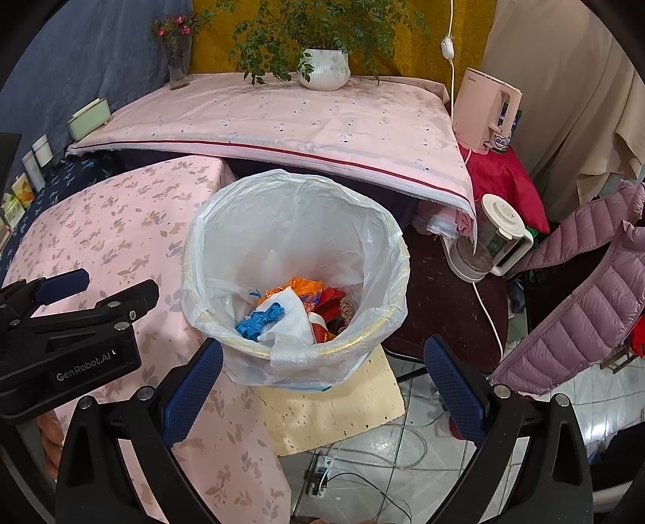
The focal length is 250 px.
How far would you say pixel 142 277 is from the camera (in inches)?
9.47

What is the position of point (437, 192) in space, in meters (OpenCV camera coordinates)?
(0.163, -0.113, 0.322)

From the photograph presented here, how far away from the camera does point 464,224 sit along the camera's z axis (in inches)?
14.34

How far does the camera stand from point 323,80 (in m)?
0.562

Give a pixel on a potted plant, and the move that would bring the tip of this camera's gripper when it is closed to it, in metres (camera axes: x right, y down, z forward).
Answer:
(323, 68), offset (-0.004, -0.603, 0.399)

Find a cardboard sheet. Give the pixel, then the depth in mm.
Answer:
(333, 415), 381 mm

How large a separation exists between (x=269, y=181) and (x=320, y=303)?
20.6cm

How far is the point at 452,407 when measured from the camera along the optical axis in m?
0.075

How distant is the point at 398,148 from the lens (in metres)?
0.371

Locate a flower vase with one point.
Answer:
(176, 64)

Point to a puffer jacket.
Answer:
[584, 306]

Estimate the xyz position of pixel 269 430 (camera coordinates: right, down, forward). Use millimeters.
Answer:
(-94, 271, 357)

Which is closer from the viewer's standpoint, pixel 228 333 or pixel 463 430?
pixel 463 430

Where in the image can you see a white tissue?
(290, 318)

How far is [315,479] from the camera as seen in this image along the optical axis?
24.48 inches

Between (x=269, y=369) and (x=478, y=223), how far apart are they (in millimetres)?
569

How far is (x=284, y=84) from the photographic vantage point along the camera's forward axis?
639 mm

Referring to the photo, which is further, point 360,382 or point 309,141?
point 360,382

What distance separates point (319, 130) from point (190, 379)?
1.427 ft

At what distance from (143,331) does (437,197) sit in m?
0.404

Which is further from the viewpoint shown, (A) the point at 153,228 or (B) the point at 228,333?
(A) the point at 153,228

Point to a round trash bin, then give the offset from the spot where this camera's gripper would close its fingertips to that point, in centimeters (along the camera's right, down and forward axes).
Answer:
[290, 225], offset (-5.4, -10.8, 25.5)

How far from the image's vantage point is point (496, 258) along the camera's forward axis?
55.9 centimetres
